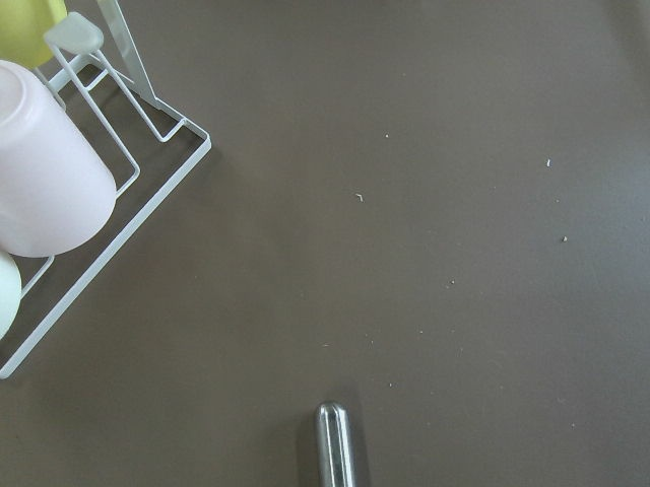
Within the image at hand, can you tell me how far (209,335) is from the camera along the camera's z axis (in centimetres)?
34.5

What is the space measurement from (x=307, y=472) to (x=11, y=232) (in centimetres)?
23.6

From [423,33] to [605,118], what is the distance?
0.189m

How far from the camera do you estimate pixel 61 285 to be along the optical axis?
34.2cm

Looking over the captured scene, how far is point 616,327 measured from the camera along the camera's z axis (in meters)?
0.382

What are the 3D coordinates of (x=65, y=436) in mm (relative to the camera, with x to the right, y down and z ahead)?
(-174, 128, 315)

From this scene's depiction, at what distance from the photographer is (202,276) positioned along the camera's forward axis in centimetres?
35.7

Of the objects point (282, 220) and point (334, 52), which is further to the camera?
point (334, 52)

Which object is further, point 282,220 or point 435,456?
point 282,220

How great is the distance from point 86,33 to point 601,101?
17.31 inches

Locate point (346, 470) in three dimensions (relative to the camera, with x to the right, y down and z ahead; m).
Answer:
(0.014, 0.150, 0.315)

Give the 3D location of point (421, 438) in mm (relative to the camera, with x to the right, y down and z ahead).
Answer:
(69, 139, 340)

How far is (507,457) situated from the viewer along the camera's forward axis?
0.343 m

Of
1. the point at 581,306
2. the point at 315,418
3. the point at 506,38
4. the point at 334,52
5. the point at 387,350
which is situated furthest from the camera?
the point at 506,38

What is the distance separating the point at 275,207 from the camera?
0.380 m

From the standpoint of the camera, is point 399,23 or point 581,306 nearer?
point 581,306

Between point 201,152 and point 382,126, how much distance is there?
156 millimetres

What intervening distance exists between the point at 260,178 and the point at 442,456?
252 mm

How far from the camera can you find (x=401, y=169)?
40.3 cm

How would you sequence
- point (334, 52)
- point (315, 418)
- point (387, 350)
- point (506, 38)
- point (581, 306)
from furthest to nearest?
point (506, 38) → point (334, 52) → point (581, 306) → point (387, 350) → point (315, 418)

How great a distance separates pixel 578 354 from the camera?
1.221 feet

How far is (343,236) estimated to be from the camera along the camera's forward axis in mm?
379

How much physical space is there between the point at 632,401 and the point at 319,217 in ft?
0.930
